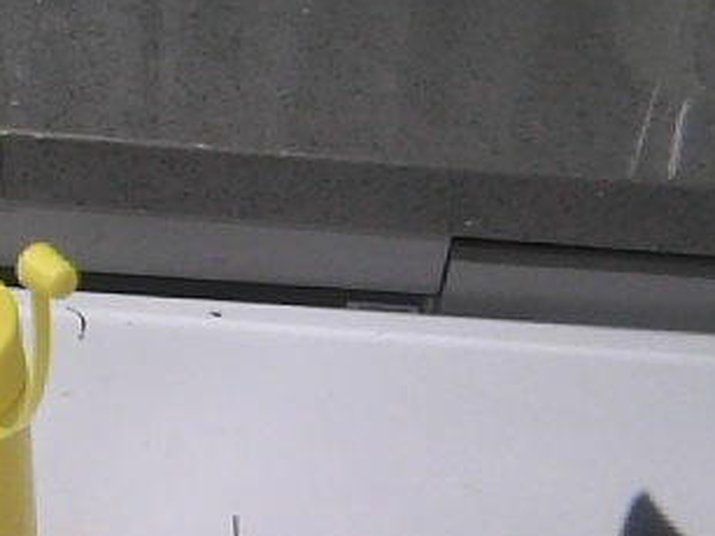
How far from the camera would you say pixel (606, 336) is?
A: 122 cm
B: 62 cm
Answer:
B
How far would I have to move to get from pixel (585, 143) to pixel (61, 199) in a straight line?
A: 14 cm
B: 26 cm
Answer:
B
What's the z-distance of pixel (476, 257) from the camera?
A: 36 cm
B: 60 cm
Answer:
B
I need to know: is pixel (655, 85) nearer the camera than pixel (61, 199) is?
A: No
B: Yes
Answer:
A
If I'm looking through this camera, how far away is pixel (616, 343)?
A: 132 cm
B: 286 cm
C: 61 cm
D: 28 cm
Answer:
C
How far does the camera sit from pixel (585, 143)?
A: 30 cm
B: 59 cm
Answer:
B
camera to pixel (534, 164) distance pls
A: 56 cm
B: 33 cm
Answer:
A
